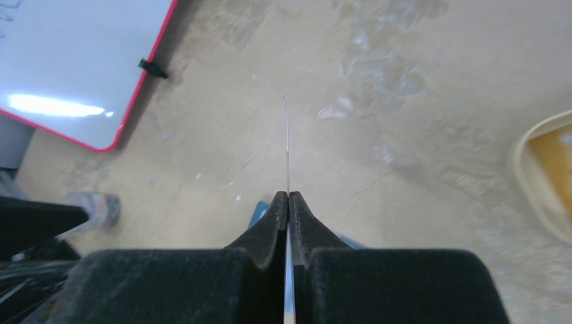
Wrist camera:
> Give me the depth of the spot at pixel (x=537, y=304).
A: 10 in
B: 5 in
C: 18 in
A
> How far back from the lens is the spot at pixel (x=86, y=140)?
A: 8 in
B: 4 in
C: 17 in
D: 36 in
C
> Estimate the camera's range to the spot at pixel (x=324, y=25).
A: 20 in
B: 14 in
C: 29 in
D: 41 in
B
> What depth does the camera see the spot at pixel (x=17, y=150) at?
A: 24 in
B: 11 in
C: 51 in
A
> what depth is the spot at pixel (x=430, y=233) at
A: 11 in
B: 3 in
C: 6 in
A
> So how far away from us is the spot at pixel (x=204, y=197) in this picture?
A: 15 in
B: 10 in
C: 7 in
D: 23 in
A
> does the spot at pixel (x=529, y=87) exceed 20 in in distance from the camera
A: Yes
B: No
B
